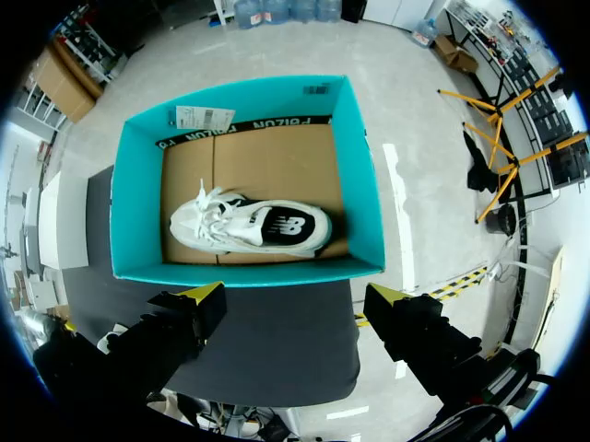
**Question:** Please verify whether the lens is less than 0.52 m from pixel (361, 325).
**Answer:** no

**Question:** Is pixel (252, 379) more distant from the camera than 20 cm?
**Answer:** yes

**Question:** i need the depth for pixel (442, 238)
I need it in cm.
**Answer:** Pixel (442, 238) sits about 114.3 cm away.

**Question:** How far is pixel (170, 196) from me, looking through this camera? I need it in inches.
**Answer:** Maybe 14.3 in.

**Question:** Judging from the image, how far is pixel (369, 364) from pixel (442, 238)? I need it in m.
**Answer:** They're about 1.081 m apart.

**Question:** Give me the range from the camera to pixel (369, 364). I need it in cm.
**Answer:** It's roughly 106.8 cm from the lens.

